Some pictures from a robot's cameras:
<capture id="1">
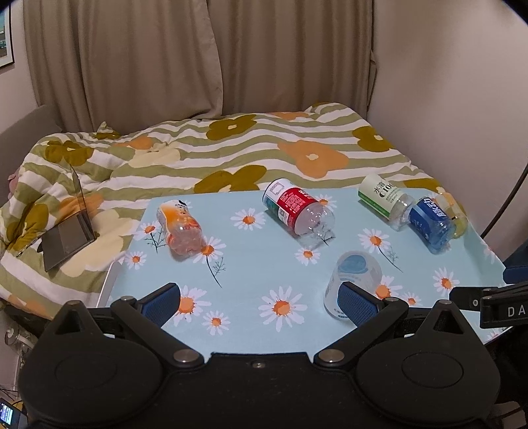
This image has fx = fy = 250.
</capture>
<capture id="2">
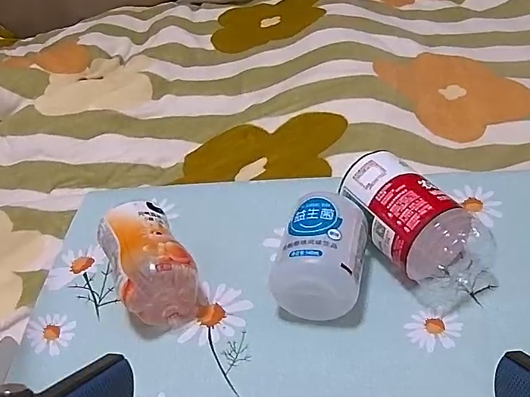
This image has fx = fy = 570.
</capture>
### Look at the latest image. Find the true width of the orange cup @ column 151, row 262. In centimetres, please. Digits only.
5.3

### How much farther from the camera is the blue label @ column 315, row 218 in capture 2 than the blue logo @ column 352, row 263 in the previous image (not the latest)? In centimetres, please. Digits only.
9.9

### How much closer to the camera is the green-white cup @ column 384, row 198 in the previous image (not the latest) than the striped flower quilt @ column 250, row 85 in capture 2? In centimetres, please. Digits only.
61.1

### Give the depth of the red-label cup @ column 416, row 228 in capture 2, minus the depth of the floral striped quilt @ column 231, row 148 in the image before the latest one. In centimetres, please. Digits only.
-62.1

